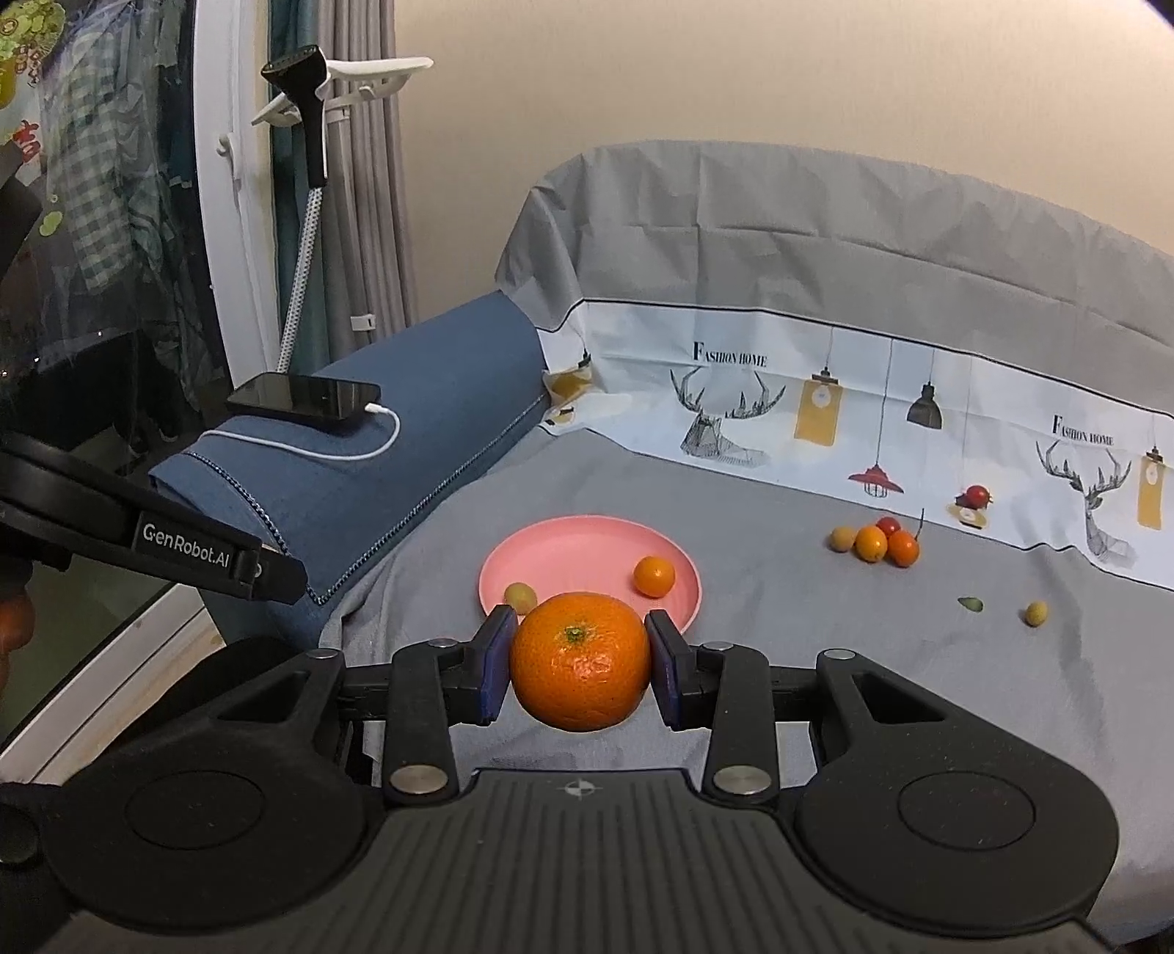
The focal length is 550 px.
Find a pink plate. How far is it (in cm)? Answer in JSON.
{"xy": [564, 555], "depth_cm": 54.5}
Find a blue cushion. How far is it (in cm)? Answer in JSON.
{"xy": [462, 376], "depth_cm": 64.3}
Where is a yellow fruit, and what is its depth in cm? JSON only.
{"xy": [841, 538], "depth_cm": 55.4}
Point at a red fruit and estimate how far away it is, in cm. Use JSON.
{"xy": [976, 494], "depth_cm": 59.8}
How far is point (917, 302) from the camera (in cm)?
66.5
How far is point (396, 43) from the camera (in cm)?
88.5
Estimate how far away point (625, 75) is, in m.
0.785
